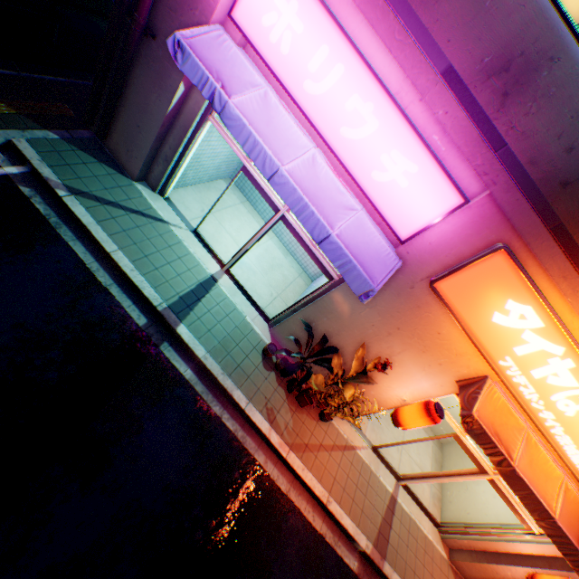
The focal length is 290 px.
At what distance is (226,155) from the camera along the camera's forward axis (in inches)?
317

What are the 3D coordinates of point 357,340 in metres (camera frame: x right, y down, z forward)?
(1.52, 1.13, 6.43)

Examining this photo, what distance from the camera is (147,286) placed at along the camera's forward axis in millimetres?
5891

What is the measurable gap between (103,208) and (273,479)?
6.62 meters

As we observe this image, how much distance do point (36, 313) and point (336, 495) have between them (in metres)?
6.92

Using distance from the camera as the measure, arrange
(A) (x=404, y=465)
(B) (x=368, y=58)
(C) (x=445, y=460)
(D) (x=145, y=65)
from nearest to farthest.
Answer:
(B) (x=368, y=58) < (D) (x=145, y=65) < (A) (x=404, y=465) < (C) (x=445, y=460)

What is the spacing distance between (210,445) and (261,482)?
4.39ft

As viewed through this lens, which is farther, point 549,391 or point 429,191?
point 549,391

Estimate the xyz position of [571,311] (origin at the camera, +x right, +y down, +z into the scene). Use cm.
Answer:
(433, 34, 445)

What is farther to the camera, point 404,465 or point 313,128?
point 404,465

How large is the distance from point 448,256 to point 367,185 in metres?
1.80

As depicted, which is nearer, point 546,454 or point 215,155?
point 546,454

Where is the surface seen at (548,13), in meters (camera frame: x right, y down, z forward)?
(2.80, -2.99, 3.13)

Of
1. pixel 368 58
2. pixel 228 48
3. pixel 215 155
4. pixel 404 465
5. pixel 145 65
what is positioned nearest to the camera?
pixel 368 58

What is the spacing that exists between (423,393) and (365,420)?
269cm

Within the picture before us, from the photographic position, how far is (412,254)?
5117mm

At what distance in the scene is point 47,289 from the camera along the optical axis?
4.89m

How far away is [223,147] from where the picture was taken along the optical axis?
757 centimetres

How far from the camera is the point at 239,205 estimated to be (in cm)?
924

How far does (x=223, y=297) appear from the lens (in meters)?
7.06

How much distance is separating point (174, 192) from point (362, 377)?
6556 mm

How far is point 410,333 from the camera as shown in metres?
5.79

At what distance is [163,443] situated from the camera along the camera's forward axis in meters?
4.95
